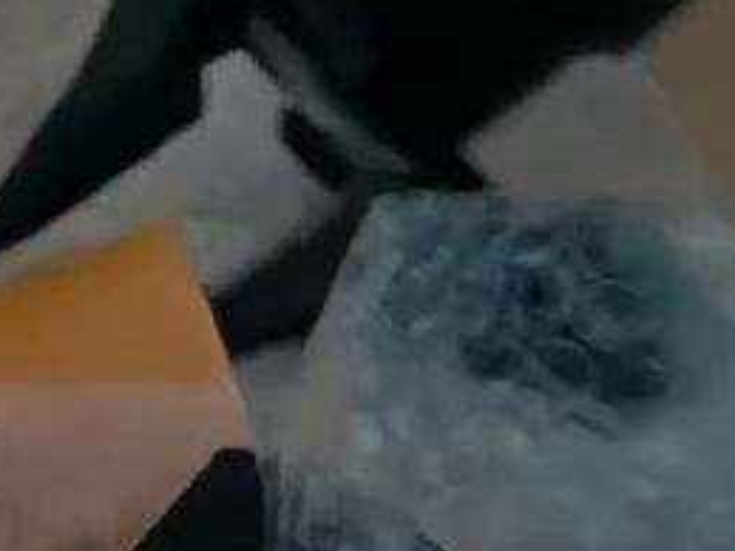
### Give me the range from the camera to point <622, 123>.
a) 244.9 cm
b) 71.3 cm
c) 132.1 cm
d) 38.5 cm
d)

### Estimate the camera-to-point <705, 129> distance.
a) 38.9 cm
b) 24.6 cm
a)

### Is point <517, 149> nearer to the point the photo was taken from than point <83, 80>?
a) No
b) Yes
a)

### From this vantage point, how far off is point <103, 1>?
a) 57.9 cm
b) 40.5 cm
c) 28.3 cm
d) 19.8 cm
b)

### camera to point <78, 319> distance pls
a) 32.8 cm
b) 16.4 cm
b)

